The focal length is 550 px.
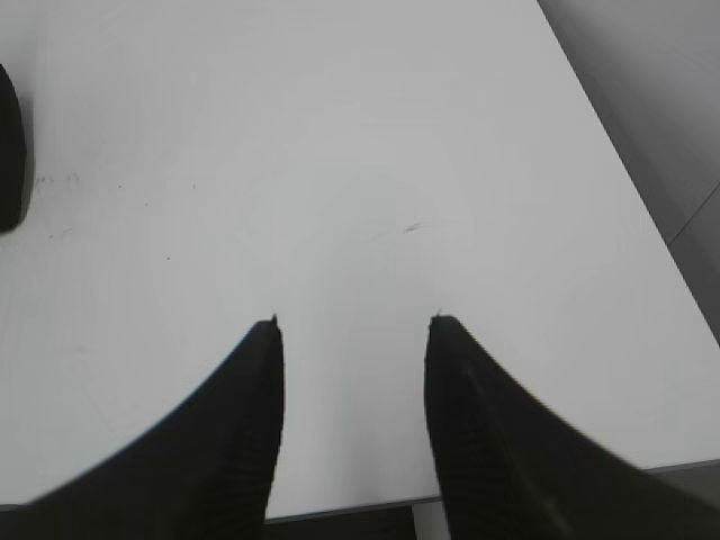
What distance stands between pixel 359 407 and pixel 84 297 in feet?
0.688

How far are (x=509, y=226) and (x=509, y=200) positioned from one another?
0.084 ft

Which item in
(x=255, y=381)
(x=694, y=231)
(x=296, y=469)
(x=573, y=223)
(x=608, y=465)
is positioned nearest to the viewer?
(x=608, y=465)

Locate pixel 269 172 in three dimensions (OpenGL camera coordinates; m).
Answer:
(-0.077, 0.063, -0.454)

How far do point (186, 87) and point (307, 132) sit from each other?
0.127 meters

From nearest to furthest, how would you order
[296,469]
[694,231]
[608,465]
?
[608,465] → [296,469] → [694,231]

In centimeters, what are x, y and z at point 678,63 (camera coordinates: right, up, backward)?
(27.6, 16.2, -48.6)

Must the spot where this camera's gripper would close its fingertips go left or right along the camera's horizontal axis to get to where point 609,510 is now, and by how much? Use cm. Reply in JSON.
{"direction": "right", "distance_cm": 2.7}

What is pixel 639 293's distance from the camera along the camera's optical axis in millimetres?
393

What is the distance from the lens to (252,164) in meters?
0.458

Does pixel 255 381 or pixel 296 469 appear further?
pixel 296 469

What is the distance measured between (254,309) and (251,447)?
307 millimetres

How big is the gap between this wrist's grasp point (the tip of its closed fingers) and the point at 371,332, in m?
0.259

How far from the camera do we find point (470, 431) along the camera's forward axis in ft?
0.286

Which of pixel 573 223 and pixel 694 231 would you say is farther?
pixel 694 231

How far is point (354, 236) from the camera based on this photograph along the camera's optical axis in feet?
1.378

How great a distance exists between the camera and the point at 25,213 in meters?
0.432

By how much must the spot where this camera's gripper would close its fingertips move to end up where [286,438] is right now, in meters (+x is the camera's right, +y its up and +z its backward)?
(-0.046, -0.091, -0.221)

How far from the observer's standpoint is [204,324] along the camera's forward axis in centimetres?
38.2

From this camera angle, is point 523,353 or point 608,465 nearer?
point 608,465

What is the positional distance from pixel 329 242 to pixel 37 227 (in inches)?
8.78

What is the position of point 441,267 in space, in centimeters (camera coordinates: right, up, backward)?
(5.8, -1.3, -40.5)

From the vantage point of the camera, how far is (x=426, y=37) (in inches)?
21.41

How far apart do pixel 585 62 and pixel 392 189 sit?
1.012 ft

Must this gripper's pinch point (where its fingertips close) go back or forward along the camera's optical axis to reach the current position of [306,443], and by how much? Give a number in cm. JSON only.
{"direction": "forward", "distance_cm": 21.8}

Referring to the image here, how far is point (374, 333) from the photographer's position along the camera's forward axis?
377 millimetres

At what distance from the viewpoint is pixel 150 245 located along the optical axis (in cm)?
41.6
